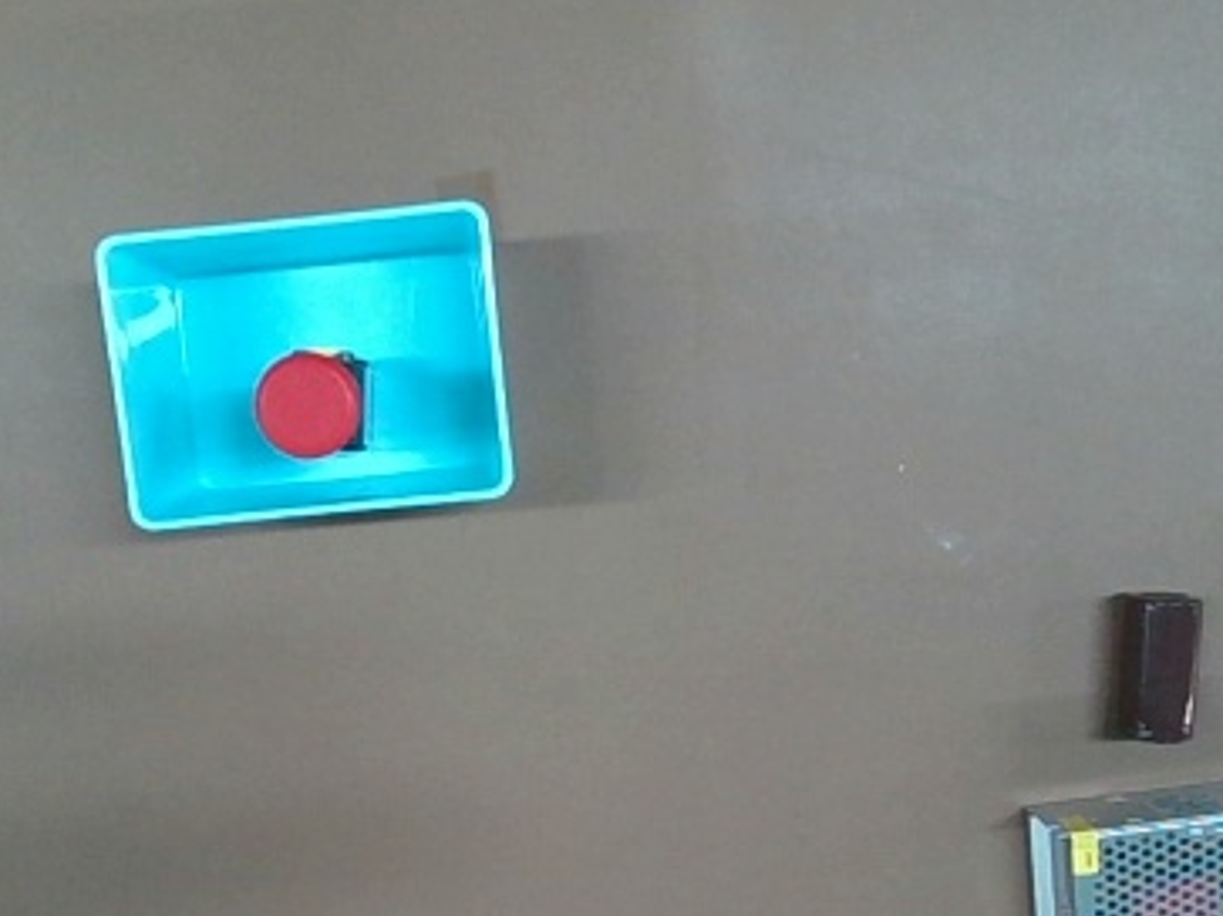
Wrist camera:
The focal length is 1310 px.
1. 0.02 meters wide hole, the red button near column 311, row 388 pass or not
nope
